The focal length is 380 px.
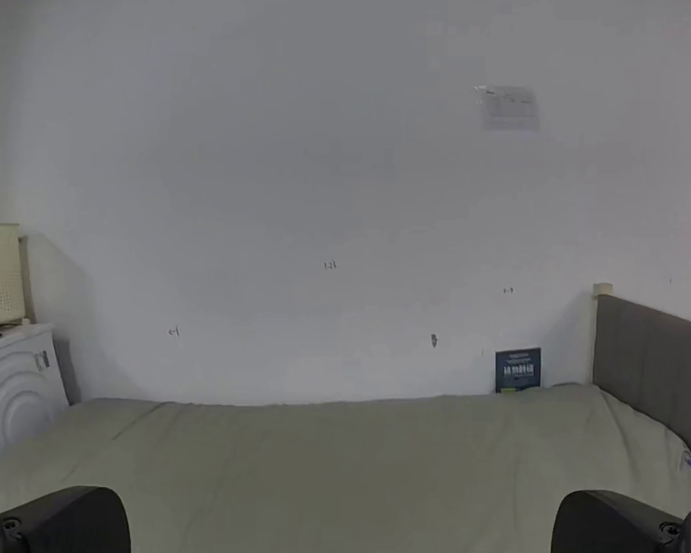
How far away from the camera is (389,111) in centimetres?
123.7

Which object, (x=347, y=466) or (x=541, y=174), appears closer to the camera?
(x=347, y=466)

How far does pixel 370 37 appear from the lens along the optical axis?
1220mm

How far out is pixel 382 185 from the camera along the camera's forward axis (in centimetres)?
126.0

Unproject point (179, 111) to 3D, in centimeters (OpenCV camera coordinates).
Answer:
(-64.2, -65.6, 131.0)

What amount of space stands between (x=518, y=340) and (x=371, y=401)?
569 millimetres

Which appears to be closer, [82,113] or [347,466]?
[347,466]

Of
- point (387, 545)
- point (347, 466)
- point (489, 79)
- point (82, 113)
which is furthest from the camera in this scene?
point (82, 113)

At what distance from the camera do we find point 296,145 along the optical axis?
1.277m

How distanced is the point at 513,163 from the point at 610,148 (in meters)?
0.419

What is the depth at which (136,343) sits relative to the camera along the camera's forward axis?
140.4cm

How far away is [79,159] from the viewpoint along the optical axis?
1.373m

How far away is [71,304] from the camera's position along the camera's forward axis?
1.435 metres

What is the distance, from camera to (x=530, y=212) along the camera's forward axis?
1.213m

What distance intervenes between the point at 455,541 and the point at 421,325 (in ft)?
2.624

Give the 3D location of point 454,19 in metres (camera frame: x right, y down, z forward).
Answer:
(0.403, -0.969, 1.180)

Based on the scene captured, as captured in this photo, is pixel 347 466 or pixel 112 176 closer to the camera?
pixel 347 466

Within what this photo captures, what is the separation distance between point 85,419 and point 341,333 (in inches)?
39.94

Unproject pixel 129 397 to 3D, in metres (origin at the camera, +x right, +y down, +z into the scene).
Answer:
(-0.948, 0.510, 1.424)

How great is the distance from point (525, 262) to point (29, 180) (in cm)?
224.2

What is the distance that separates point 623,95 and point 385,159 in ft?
3.288

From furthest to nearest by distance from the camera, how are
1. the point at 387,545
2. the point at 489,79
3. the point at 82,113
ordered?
the point at 82,113
the point at 489,79
the point at 387,545

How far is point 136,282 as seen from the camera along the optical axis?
4.536 ft
